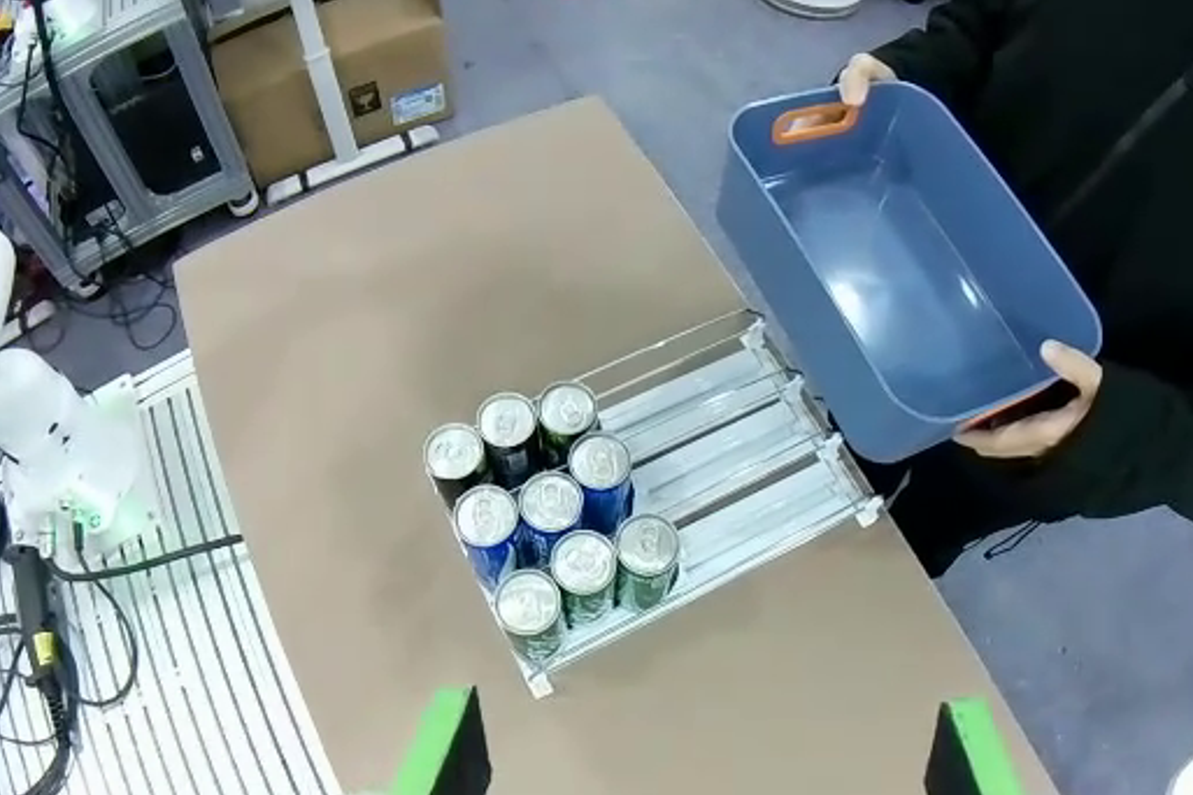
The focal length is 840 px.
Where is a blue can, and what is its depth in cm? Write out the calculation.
Pixel: (487, 517)
Endpoints: (464, 545), (519, 526)
Size in the image = sqrt((519 - 464)^2 + (545 - 526)^2) = 58 px
Physical size ≈ 4.6 cm
Depth = focal length * physical size / size in the image = 840 * 4.6 / 58 = 66.6 cm
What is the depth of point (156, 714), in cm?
79.7
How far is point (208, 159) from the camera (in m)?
1.732
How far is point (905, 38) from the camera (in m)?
0.684
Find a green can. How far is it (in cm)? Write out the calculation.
Pixel: (645, 540)
Endpoints: (619, 563), (677, 563)
Size in the image = 677 - 619 = 58 px
Physical size ≈ 4.5 cm
Depth = focal length * physical size / size in the image = 840 * 4.5 / 58 = 65.2 cm
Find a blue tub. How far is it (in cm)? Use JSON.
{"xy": [915, 287], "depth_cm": 65.0}
